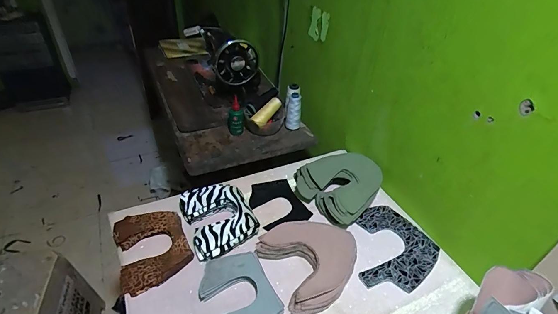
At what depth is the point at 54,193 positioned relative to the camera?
1.672m

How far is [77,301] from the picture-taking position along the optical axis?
1.047 meters

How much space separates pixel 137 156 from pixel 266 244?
152.9cm

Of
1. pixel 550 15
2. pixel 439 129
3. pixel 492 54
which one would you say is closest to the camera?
pixel 550 15

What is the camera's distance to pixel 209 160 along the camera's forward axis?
0.862m

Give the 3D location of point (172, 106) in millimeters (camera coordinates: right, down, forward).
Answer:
(-326, -156, 999)

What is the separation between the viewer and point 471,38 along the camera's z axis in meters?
0.525

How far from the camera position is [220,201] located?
70.8cm

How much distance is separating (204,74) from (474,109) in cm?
92.7

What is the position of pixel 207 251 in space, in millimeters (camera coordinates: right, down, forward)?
(-135, 179, 618)

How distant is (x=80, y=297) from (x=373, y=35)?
3.889 ft

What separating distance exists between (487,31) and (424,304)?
0.466 meters

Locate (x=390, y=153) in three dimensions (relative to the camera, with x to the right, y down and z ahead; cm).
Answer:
(26.2, -0.9, 77.1)

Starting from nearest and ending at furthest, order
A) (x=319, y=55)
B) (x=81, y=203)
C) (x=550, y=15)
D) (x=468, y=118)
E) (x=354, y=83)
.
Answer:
(x=550, y=15) → (x=468, y=118) → (x=354, y=83) → (x=319, y=55) → (x=81, y=203)

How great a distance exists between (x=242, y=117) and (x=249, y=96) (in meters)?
0.151

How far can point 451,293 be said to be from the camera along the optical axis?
0.601 meters

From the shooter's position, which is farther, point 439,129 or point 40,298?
point 40,298

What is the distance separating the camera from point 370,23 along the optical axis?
0.725m

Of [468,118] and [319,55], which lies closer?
[468,118]

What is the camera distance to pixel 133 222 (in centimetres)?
67.2

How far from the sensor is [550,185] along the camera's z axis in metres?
0.464

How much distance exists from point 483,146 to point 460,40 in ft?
0.591
